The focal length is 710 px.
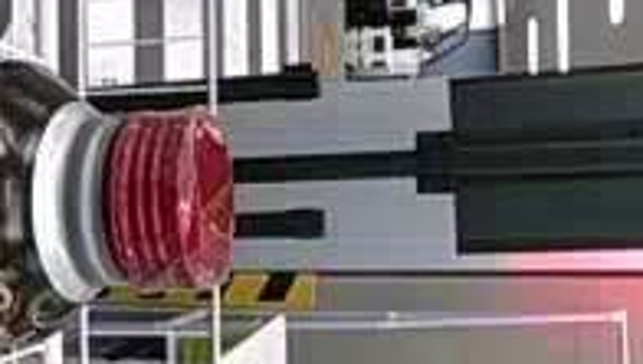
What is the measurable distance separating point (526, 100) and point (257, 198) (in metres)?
0.98

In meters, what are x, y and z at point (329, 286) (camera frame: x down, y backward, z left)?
(0.305, -2.066, -0.019)

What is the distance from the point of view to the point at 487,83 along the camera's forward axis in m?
1.39

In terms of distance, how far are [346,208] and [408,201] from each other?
0.18 metres

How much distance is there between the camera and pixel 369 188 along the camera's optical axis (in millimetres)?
2088

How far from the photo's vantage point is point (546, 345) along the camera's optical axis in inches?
76.41

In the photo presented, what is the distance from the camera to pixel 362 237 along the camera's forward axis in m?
2.08

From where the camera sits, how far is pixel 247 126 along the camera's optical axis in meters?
2.15

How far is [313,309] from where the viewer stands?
6.718 ft

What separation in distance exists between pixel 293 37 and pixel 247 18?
1.48 metres

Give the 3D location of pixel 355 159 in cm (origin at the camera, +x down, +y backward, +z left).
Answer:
(-4.1, -130.1, -5.8)

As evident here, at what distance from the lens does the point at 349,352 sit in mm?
2046

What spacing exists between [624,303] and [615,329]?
0.08 meters

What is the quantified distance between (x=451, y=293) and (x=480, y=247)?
0.68 metres

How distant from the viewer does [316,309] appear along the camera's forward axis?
2.06 m

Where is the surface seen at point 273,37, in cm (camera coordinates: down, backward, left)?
(-106.9, -530.3, 36.5)

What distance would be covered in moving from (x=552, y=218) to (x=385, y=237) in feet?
2.63

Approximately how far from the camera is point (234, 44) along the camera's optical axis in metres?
4.28
